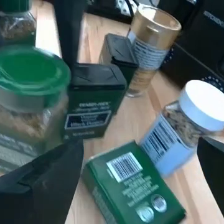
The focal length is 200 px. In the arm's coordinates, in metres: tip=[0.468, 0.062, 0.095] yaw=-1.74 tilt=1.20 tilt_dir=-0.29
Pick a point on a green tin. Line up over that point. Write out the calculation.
Green tin: pixel (133, 181)
Where the gripper would land: (107, 201)
Offset right in the image ≈ 0.019 m
Offset up in the image ≈ 0.018 m
Image right, in the arm's axes = (cos(yaw), sin(yaw)) = (cos(-1.74), sin(-1.74)) = (-0.168, -0.986)
Image up, in the arm's axes = (-sin(yaw), cos(yaw)) = (0.986, -0.168)
Move = offset right × image right + offset up × image up = 0.019 × (-0.168, -0.986) + 0.018 × (0.986, -0.168) = (0.015, -0.022) m
New position = tip + move = (0.468, 0.062) + (0.015, -0.022) = (0.483, 0.040) m
Length of the move = √(0.015² + (-0.022)²) = 0.027 m
Lined up before moving (within 0.02 m)? 0.027 ≥ 0.02, so no
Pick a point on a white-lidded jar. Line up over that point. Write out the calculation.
White-lidded jar: pixel (195, 121)
Where the gripper would land: (107, 201)
Offset right in the image ≈ 0.047 m
Offset up in the image ≈ 0.038 m
Image right, in the arm's axes = (cos(yaw), sin(yaw)) = (cos(-1.74), sin(-1.74)) = (-0.168, -0.986)
Image up, in the arm's axes = (-sin(yaw), cos(yaw)) = (0.986, -0.168)
Move = offset right × image right + offset up × image up = 0.047 × (-0.168, -0.986) + 0.038 × (0.986, -0.168) = (0.030, -0.053) m
New position = tip + move = (0.468, 0.062) + (0.030, -0.053) = (0.498, 0.009) m
Length of the move = √(0.030² + (-0.053)²) = 0.061 m
Lined up before moving (within 0.02 m)? 0.061 ≥ 0.02, so no
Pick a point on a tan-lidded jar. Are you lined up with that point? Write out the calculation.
Tan-lidded jar: pixel (152, 37)
Where the gripper would land: (107, 201)
Offset right in the image ≈ 0.023 m
Offset up in the image ≈ 0.160 m
Image right, in the arm's axes = (cos(yaw), sin(yaw)) = (cos(-1.74), sin(-1.74)) = (-0.168, -0.986)
Image up, in the arm's axes = (-sin(yaw), cos(yaw)) = (0.986, -0.168)
Move = offset right × image right + offset up × image up = 0.023 × (-0.168, -0.986) + 0.160 × (0.986, -0.168) = (0.154, -0.050) m
New position = tip + move = (0.468, 0.062) + (0.154, -0.050) = (0.622, 0.012) m
Length of the move = √(0.154² + (-0.050)²) = 0.162 m
Lined up (within 0.02 m)? 0.162 ≥ 0.02, so no
